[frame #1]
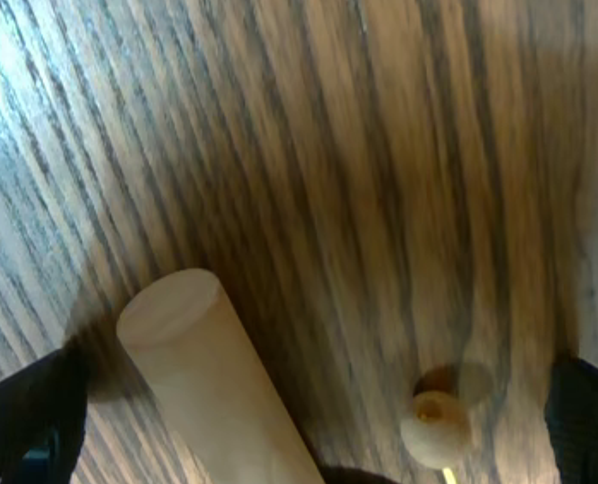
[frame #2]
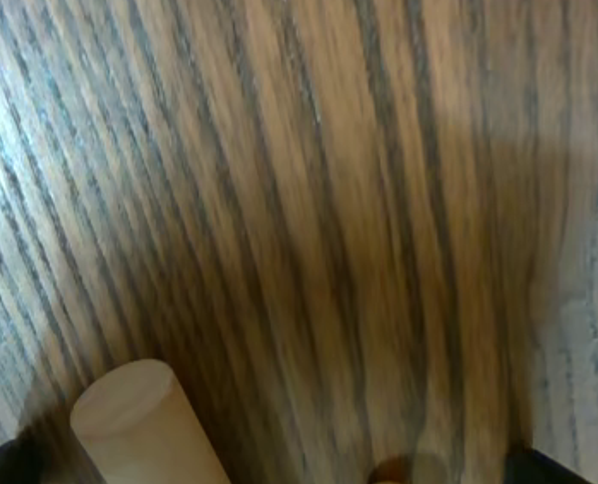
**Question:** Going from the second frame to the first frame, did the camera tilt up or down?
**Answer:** down

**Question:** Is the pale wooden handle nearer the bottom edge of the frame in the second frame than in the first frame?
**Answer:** yes

